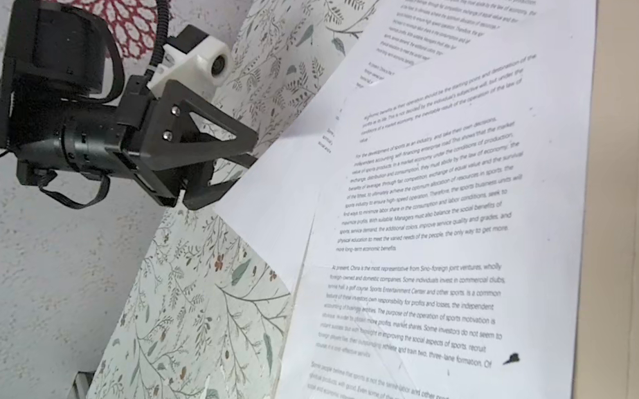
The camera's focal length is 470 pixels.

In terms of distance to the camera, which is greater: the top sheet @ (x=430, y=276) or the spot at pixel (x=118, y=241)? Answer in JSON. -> {"result": "spot at pixel (x=118, y=241)"}
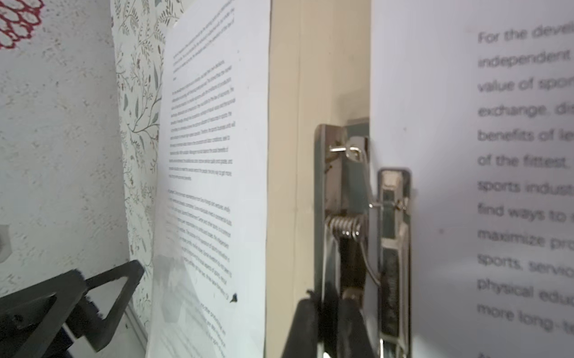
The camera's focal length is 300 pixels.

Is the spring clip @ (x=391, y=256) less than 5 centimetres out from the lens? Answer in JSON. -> {"result": false}
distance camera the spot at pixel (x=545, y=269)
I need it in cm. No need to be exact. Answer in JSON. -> {"result_cm": 8}
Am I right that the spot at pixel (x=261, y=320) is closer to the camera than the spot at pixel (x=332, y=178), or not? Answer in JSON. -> {"result": false}
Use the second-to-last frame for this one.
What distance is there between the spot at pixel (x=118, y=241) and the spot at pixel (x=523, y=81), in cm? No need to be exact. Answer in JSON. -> {"result_cm": 65}
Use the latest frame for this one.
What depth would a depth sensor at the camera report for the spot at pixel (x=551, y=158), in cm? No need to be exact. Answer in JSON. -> {"result_cm": 7}
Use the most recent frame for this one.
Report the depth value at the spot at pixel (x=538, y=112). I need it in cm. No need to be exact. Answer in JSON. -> {"result_cm": 7}
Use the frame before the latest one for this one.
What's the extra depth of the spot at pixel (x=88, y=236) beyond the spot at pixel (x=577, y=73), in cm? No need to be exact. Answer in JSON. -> {"result_cm": 49}
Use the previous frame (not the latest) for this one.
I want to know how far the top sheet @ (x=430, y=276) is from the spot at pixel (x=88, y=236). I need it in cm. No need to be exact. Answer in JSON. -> {"result_cm": 61}
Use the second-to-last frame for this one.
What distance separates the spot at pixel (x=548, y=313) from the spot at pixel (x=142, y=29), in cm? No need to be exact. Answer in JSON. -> {"result_cm": 69}
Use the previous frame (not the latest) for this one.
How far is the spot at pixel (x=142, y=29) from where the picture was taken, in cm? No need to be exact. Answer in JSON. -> {"result_cm": 72}
